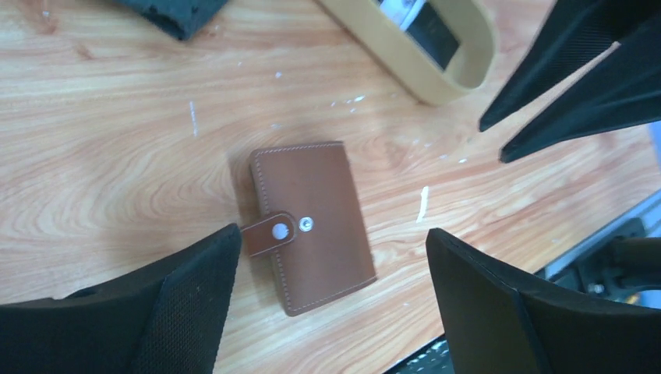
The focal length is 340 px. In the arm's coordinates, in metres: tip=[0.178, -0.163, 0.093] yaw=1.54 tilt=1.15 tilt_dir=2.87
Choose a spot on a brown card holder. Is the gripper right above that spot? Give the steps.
Brown card holder: at (309, 231)
Where the gripper would land: (291, 238)
Gap right in the picture ≈ 0.016 m
Gap up in the picture ≈ 0.005 m
Picture right, in the arm's axes = (cos(yaw), sin(yaw)) = (cos(1.54), sin(1.54)) = (0.031, 1.000)
Picture up, in the arm's axes = (-sin(yaw), cos(yaw)) = (-1.000, 0.031)
Move = gap right · picture right + gap up · picture up = 0.016 · (0.031, 1.000) + 0.005 · (-1.000, 0.031) = (-0.005, 0.016) m
Target = tip + move = (0.178, -0.163) + (-0.005, 0.016) = (0.173, -0.147) m
Distance to move = √((-0.005)² + 0.016²) = 0.017 m
Lined up (within 0.02 m)? 0.017 < 0.02, so yes
